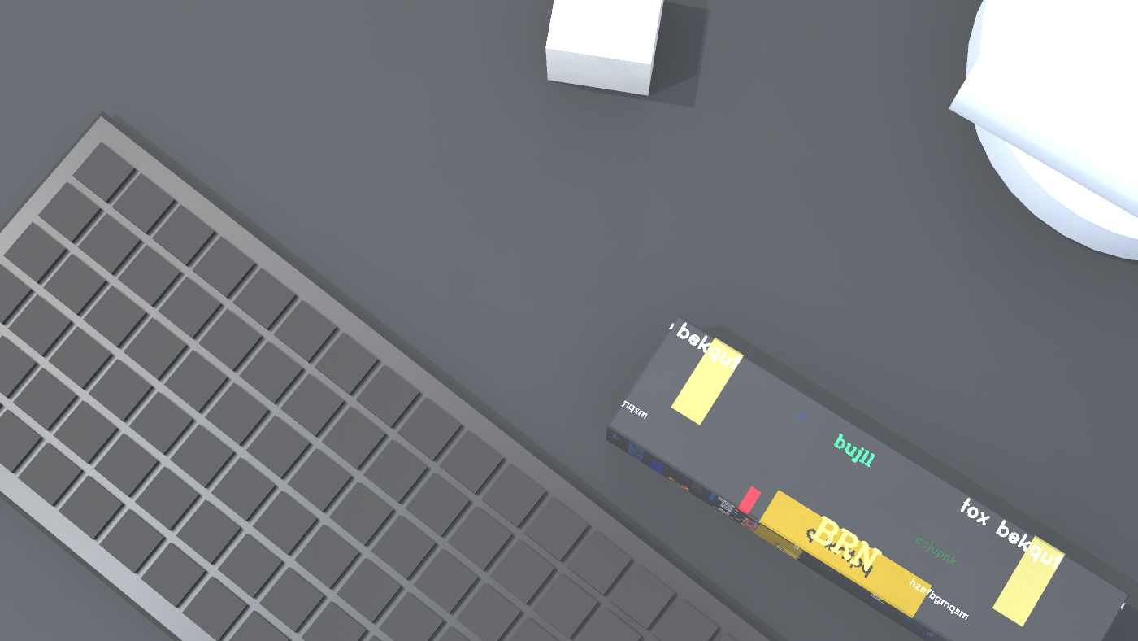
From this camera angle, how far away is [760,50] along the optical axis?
0.748m

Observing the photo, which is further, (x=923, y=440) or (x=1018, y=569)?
(x=923, y=440)

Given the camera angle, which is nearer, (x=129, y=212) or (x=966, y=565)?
(x=966, y=565)

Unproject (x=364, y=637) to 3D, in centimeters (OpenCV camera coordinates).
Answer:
(-7.1, 11.0, 69.3)

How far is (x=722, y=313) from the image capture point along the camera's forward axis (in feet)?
2.391

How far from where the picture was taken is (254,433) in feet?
2.322

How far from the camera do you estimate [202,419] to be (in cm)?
70.9

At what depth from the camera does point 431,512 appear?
69.9 centimetres

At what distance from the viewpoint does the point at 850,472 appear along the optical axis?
68.2 cm

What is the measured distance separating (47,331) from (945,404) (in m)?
0.323

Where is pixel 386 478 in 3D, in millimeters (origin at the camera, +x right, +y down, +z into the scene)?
(-64, 55, 701)

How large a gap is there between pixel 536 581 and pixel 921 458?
14.6cm

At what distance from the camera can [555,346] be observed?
2.386ft

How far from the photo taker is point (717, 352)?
690 mm

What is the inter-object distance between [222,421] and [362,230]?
88 mm

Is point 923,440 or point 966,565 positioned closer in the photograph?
point 966,565

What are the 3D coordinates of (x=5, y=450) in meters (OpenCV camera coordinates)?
(-0.199, 0.046, 0.705)

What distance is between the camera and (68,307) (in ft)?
2.344

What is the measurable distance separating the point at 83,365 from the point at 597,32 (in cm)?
21.8

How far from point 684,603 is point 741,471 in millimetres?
51

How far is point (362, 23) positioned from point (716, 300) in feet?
0.556
